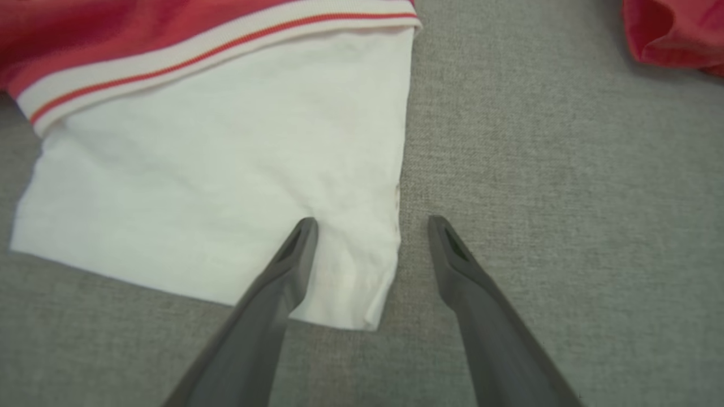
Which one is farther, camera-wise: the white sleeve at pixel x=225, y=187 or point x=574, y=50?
Point x=574, y=50.
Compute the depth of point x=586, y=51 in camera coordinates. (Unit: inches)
5 inches.
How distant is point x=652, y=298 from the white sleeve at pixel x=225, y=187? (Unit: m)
0.16 metres.
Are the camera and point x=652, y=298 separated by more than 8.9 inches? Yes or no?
No.
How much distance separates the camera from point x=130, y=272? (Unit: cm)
9 centimetres.
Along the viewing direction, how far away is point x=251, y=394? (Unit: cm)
6 centimetres.
